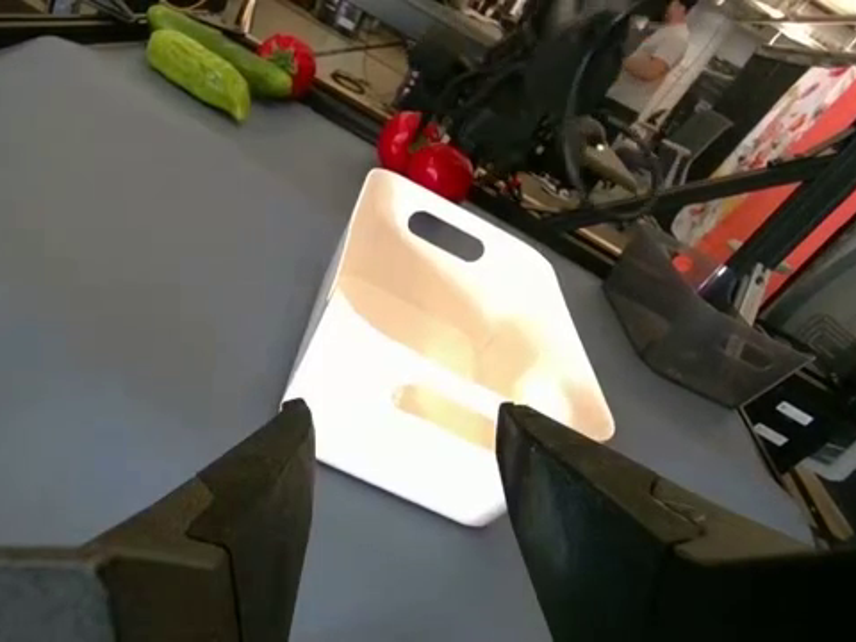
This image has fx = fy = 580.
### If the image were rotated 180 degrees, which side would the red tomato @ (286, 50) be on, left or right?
right

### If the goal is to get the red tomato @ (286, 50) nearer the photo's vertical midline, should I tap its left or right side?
left

